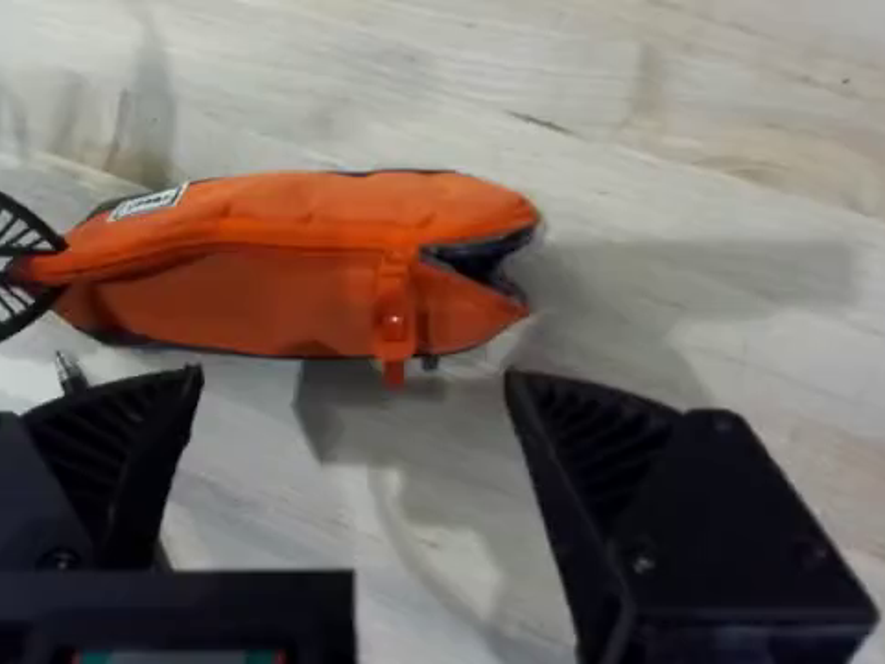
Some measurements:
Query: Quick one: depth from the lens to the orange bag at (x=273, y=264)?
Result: About 261 millimeters.
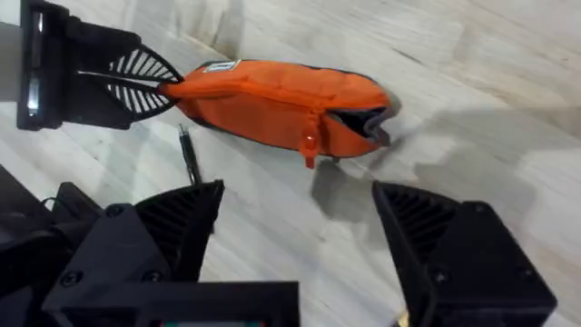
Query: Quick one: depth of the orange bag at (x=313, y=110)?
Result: About 271 millimeters.
